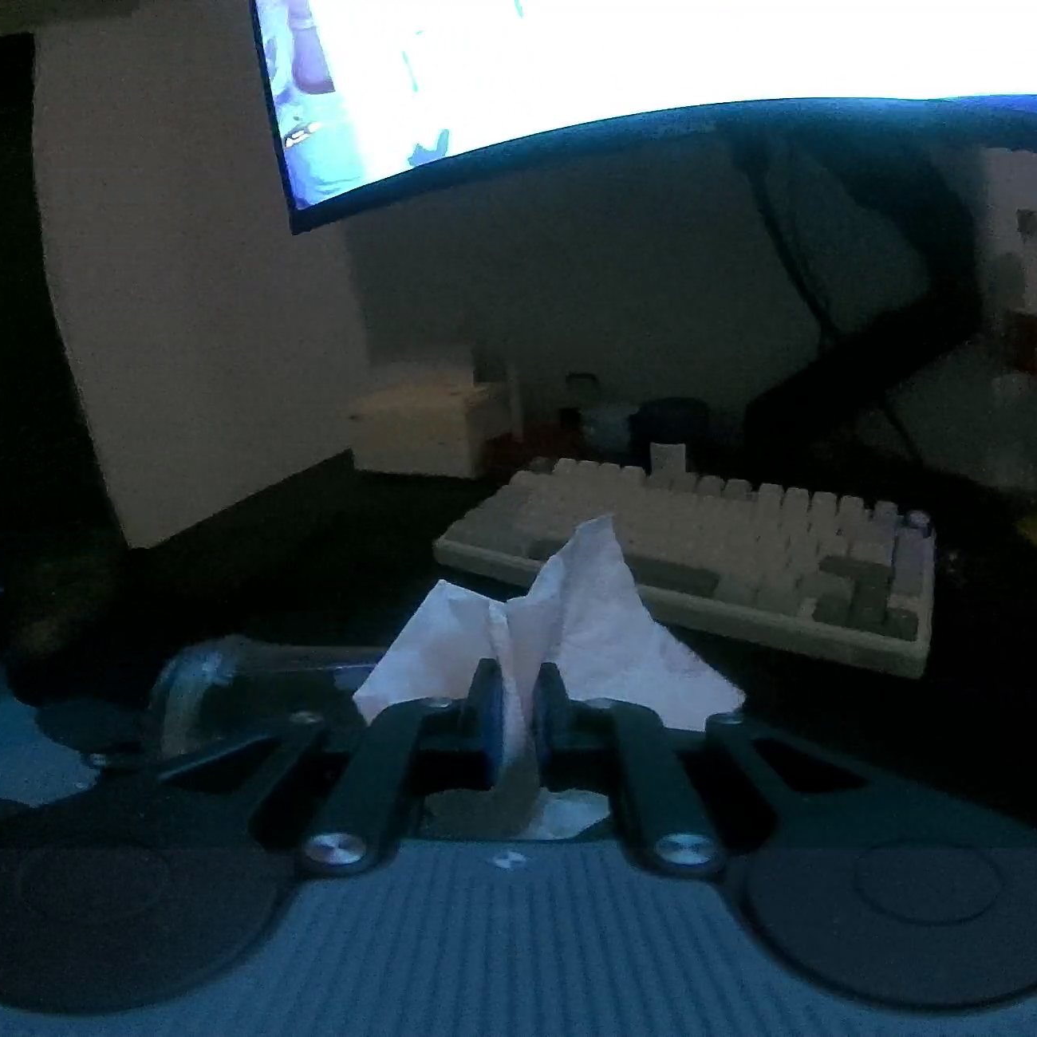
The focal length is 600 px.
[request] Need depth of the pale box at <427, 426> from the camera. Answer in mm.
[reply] 525 millimeters, roughly.
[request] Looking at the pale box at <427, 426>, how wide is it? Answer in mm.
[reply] I'd say 83 millimeters.
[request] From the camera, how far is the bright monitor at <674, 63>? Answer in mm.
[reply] 207 millimeters or so.
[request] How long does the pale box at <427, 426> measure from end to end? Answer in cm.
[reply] Somewhere around 15.6 centimeters.
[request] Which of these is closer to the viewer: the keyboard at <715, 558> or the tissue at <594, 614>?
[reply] Should be the tissue.
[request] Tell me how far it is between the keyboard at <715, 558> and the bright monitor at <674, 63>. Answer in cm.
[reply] That's roughly 26.1 centimeters.
